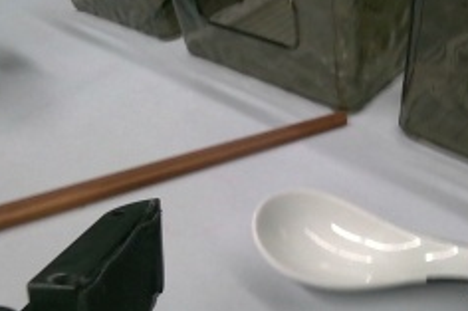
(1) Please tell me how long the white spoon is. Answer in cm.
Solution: approx. 6.7 centimetres
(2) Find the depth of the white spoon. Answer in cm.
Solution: approx. 17.1 centimetres
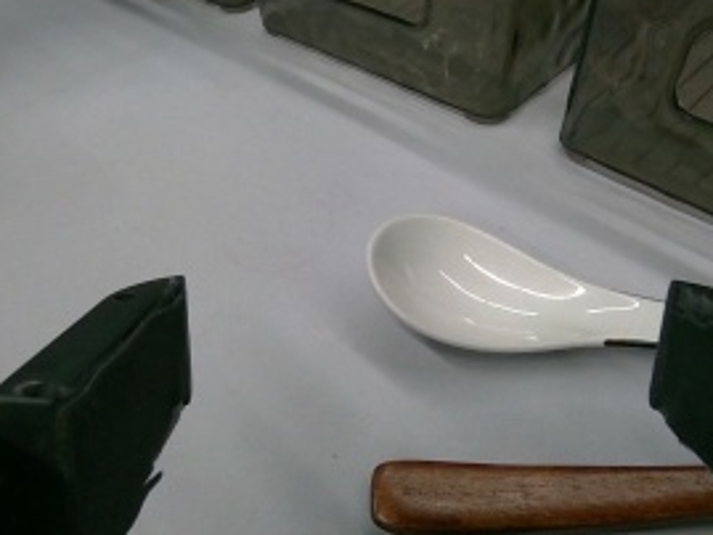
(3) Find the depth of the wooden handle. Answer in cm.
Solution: approx. 13.0 centimetres
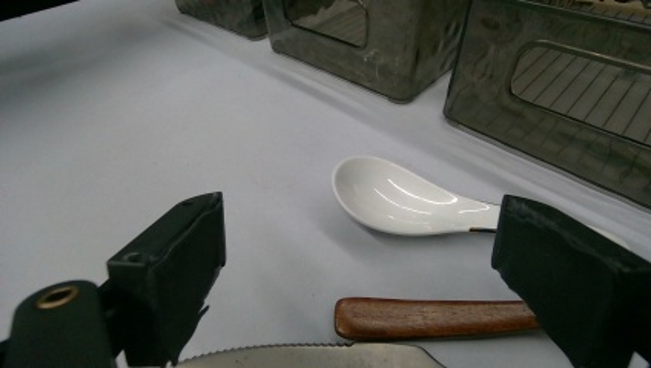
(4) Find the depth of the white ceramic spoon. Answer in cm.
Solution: approx. 16.6 centimetres
